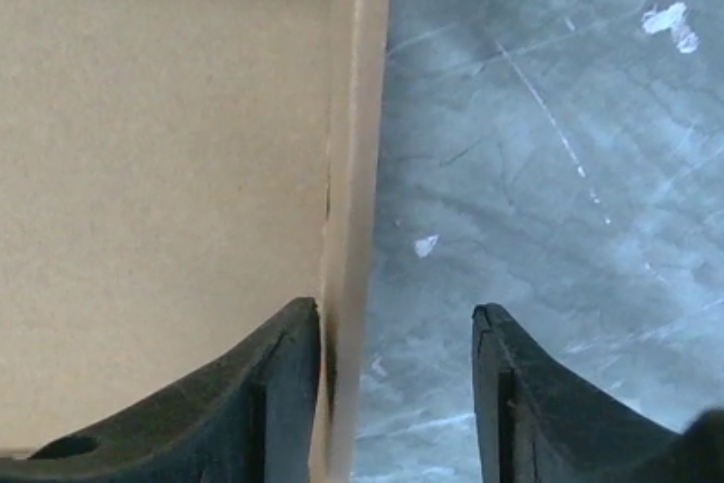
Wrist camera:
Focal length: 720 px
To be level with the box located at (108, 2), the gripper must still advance 2.9 centimeters.
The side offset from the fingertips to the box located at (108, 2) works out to 5.3 centimeters left.
